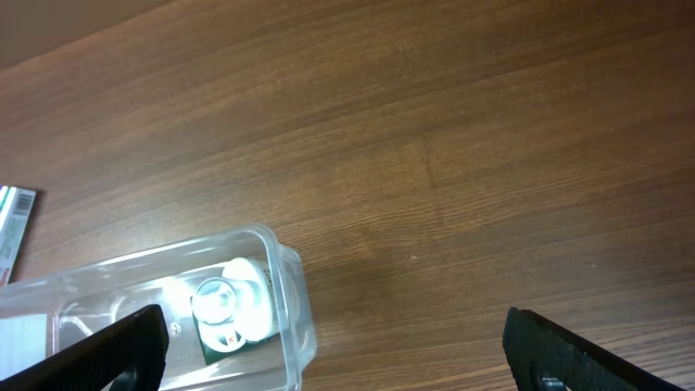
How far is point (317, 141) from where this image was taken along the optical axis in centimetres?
37.7

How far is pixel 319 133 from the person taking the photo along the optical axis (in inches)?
14.92

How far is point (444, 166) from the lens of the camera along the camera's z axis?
1.136 feet

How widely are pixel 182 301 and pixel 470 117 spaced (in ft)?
1.150

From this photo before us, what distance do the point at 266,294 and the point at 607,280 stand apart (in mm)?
285

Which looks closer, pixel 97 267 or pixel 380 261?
pixel 380 261

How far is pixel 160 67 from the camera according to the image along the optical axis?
1.440ft

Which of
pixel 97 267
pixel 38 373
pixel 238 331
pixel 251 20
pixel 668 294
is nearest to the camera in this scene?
pixel 38 373

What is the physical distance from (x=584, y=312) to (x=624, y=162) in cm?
14.0

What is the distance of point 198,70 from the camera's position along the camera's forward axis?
1.402ft

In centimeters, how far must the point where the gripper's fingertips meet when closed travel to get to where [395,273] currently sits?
24.6

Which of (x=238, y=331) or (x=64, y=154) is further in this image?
(x=64, y=154)

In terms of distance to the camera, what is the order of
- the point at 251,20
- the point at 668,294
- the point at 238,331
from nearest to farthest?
1. the point at 238,331
2. the point at 668,294
3. the point at 251,20

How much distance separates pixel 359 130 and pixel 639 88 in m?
0.266

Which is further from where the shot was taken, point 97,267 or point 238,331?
point 97,267

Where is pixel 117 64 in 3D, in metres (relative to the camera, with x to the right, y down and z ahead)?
(-0.294, -0.169, 0.454)

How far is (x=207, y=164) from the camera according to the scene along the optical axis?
39.7cm

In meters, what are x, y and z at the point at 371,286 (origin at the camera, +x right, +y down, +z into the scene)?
(0.026, 0.087, 0.335)

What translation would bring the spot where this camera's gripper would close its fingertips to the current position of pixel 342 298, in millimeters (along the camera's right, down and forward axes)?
(-1, 64, 242)

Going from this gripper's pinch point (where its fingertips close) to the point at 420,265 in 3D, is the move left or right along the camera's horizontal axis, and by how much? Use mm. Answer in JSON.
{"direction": "right", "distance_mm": 72}

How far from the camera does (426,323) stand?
31.9 centimetres

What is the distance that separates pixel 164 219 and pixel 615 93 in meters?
0.479

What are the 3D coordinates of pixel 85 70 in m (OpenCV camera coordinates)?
(-0.343, -0.165, 0.462)

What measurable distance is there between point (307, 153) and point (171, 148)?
0.168 metres

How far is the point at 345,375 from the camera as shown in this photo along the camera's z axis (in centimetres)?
32.2

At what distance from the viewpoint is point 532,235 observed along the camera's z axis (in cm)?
31.8

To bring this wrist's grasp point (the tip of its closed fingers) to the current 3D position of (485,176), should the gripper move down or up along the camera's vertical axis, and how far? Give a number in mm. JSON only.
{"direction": "up", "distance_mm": 52}
